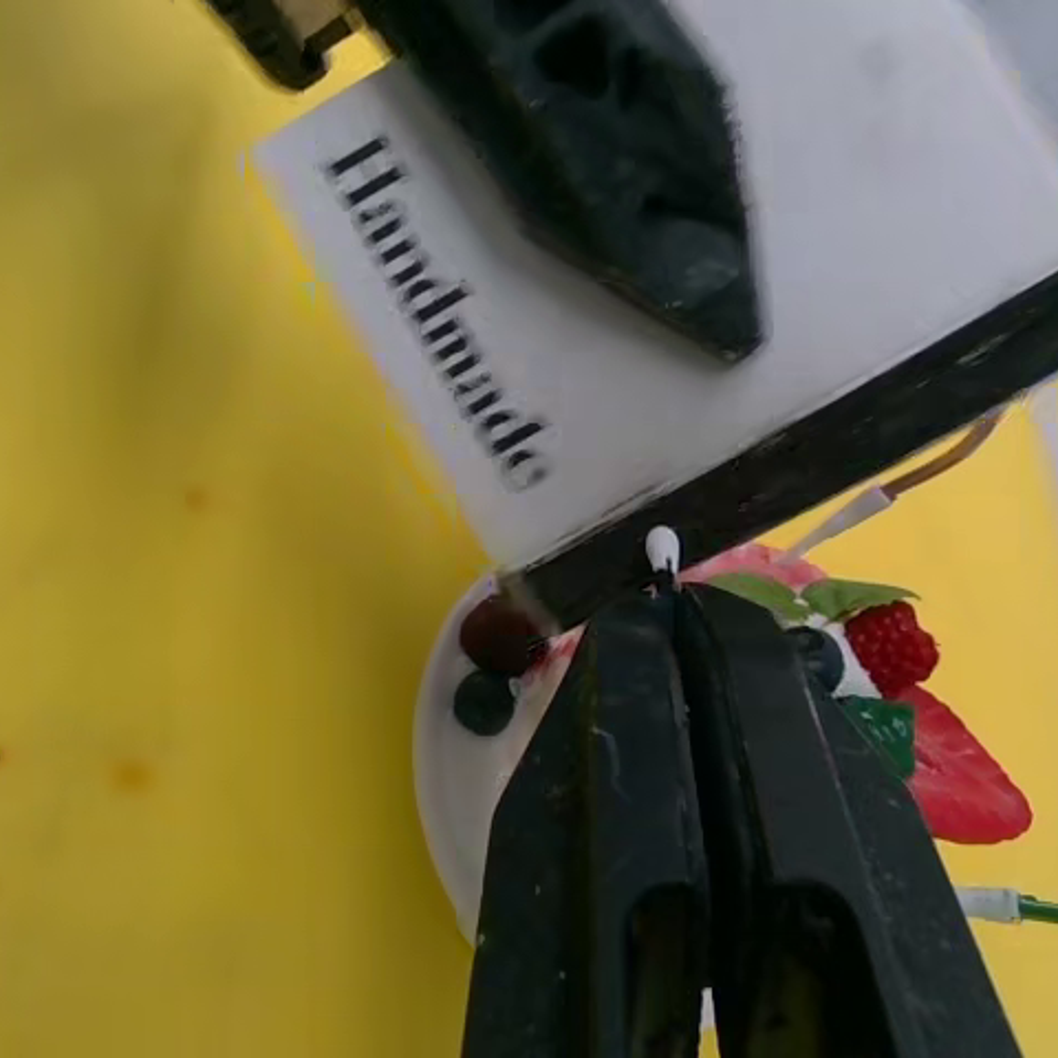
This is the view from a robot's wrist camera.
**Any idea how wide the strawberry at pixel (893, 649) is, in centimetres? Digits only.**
1.4

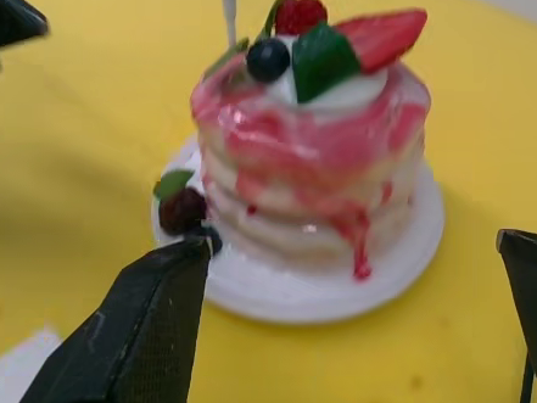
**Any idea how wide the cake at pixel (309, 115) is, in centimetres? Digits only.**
7.9

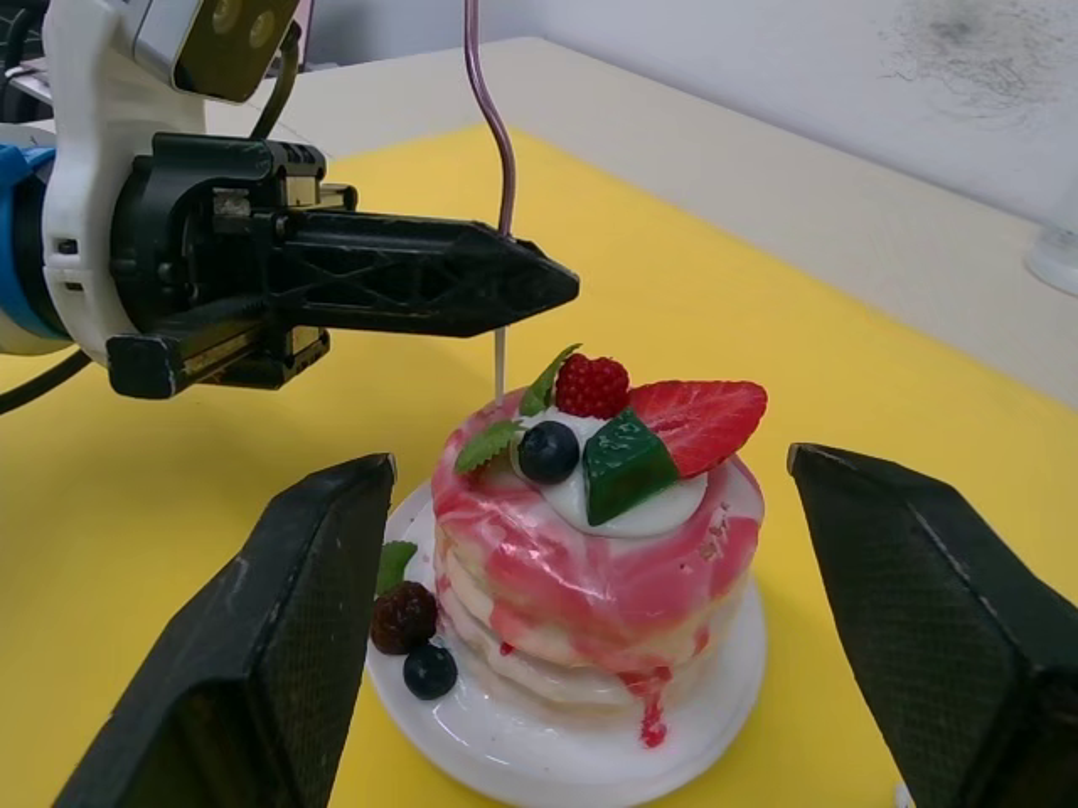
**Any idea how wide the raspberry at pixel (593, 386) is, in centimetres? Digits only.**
1.8

